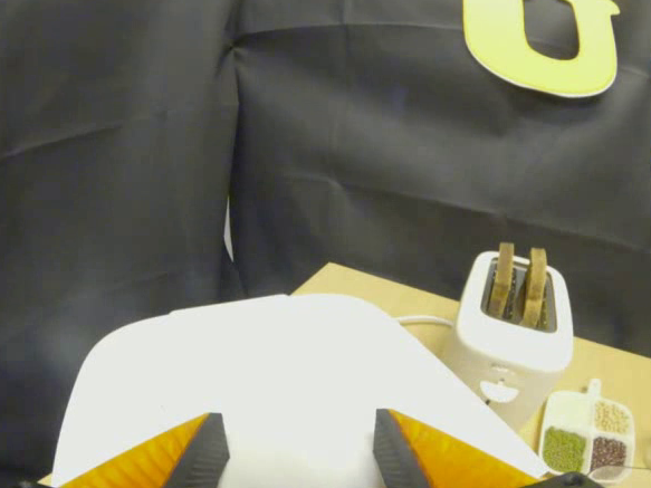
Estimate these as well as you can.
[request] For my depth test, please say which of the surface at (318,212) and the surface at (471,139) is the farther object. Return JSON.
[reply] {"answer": "surface at (318,212)"}
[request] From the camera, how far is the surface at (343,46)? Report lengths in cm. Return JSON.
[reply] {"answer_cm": 61.2}
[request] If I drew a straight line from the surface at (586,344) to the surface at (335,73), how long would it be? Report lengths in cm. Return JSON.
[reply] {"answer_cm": 78.2}
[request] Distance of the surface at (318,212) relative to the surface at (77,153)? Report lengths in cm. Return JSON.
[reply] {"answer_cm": 52.1}
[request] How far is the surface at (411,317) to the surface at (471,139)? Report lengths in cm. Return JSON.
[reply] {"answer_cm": 38.2}
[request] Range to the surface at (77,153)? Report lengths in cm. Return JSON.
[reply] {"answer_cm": 53.3}
